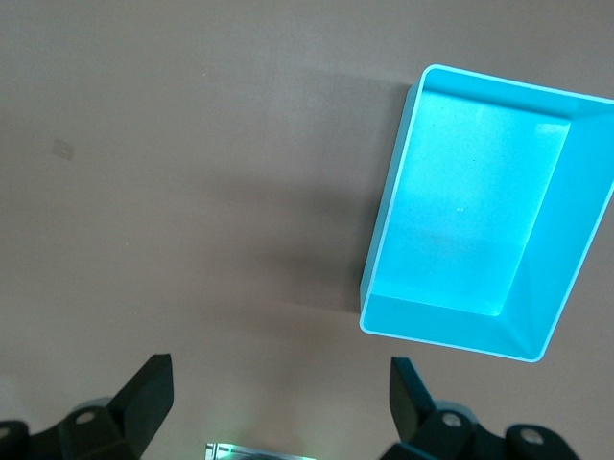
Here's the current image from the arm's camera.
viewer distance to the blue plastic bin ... 20 inches
